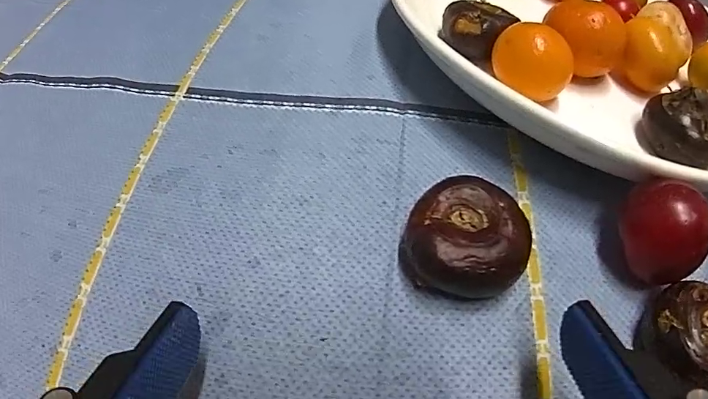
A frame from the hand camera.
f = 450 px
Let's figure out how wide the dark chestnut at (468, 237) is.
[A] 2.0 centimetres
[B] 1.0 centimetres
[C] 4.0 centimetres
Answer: C
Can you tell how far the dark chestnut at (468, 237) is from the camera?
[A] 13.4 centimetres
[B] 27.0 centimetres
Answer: A
